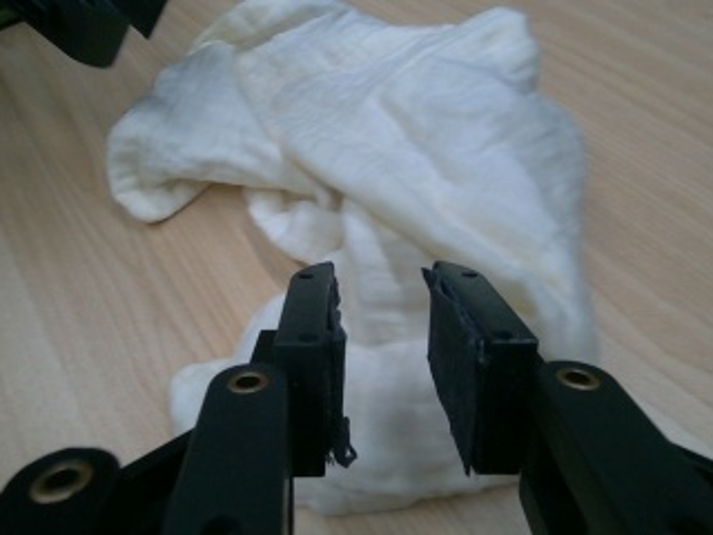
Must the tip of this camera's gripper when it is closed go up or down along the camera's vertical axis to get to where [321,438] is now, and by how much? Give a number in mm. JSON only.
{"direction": "down", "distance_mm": 19}

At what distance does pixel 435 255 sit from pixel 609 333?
2.83 inches

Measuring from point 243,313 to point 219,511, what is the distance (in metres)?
0.126

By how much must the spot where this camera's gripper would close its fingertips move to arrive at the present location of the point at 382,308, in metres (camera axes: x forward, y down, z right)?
(0.021, 0.005, 0.001)

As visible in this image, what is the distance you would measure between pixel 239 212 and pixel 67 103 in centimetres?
12.4

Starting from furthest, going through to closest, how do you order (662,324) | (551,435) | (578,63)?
(578,63)
(662,324)
(551,435)

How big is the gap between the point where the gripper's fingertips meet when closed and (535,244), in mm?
40

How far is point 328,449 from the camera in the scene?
7.3 centimetres

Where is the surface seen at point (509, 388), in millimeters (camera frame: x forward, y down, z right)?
(71, 18, 22)

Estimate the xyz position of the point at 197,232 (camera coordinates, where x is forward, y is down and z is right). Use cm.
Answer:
(19.0, -1.4, -6.3)

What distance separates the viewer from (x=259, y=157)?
0.178 metres

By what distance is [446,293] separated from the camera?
8.9cm

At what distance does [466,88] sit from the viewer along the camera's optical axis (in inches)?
6.08

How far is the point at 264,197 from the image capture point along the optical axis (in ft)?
0.615

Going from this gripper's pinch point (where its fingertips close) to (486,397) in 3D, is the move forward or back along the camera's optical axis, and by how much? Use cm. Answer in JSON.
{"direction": "back", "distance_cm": 4.1}

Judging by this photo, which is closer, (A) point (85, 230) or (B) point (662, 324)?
(B) point (662, 324)

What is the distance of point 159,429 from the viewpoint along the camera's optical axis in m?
0.149

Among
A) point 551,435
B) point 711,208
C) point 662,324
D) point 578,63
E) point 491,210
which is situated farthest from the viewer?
point 578,63

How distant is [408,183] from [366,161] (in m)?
0.017

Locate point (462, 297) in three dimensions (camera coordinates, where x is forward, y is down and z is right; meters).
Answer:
(0.084, 0.005, 0.018)

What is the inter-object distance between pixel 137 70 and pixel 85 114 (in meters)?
0.038

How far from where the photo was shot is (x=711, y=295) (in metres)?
0.166

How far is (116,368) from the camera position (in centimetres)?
16.0

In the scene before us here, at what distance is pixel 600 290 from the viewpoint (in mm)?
169

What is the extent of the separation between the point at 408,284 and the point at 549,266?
0.036m

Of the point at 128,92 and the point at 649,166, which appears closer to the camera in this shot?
the point at 649,166

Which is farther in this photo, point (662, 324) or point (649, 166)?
point (649, 166)
